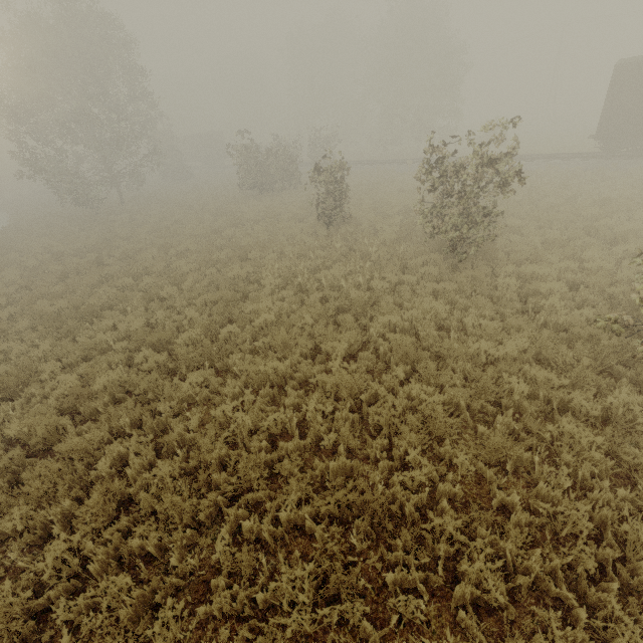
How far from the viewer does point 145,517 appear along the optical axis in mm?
4715

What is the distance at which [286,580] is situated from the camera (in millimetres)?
3562

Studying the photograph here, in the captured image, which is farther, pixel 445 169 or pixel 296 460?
pixel 445 169

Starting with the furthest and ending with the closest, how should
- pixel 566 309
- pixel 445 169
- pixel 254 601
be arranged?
pixel 445 169 > pixel 566 309 > pixel 254 601

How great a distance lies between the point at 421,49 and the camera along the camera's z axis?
103 ft

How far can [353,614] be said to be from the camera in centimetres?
363

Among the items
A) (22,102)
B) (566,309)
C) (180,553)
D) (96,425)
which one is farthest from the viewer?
(22,102)

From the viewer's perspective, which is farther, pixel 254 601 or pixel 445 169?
pixel 445 169

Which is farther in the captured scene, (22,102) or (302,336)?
(22,102)

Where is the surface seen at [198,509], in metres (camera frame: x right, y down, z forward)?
(-1.83, 2.80, 4.79)

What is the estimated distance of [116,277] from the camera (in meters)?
12.6

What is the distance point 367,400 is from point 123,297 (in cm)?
944

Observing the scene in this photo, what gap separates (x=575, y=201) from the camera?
14.9 meters

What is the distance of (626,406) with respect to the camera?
500cm

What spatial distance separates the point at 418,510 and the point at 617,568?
213 centimetres

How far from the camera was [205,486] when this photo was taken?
4.89 metres

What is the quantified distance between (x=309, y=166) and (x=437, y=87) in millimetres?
14805

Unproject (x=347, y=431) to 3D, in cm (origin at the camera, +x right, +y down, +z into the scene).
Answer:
(42, 181, 528)

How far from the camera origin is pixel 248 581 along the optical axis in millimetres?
4016

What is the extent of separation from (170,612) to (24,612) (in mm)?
1995
